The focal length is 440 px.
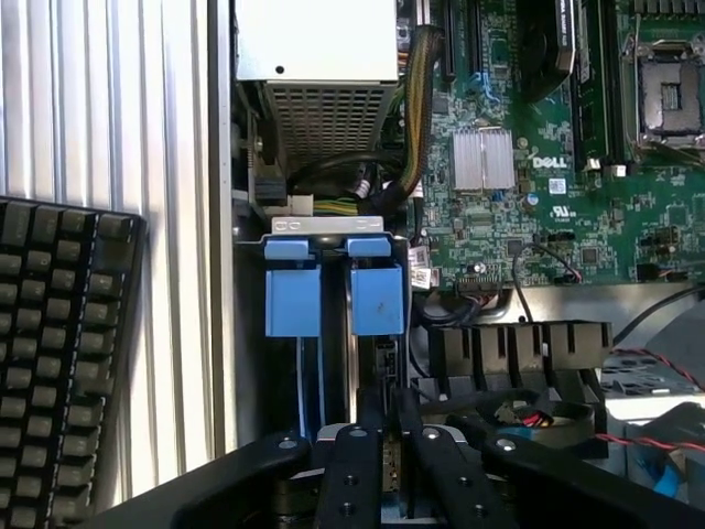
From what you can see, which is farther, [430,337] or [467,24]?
[467,24]

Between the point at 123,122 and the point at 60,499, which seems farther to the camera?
the point at 123,122

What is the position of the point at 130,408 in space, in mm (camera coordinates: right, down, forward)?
(-165, 103, 320)

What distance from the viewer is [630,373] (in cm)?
29.7

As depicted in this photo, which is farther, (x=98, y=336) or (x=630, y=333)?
(x=630, y=333)

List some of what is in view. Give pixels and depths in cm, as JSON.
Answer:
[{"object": "disk", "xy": [381, 298], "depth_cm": 17.4}, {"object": "keyboard", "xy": [55, 354], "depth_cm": 28.8}, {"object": "power supply", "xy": [316, 65], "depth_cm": 16.6}]

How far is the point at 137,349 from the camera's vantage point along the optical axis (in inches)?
12.66

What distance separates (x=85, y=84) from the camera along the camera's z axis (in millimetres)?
327

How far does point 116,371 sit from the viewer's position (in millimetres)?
301

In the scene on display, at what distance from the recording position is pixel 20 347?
0.282 meters

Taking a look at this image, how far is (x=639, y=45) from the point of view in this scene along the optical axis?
0.332 meters

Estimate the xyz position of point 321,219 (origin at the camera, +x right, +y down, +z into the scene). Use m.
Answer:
(-0.012, -0.020, 0.174)

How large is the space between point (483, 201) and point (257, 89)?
20.1 centimetres

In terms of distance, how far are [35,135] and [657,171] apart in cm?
47.6

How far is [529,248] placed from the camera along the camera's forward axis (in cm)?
32.2

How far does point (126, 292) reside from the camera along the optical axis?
0.987 feet

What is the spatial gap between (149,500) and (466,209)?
28.1cm

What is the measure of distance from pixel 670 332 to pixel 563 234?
3.65 inches
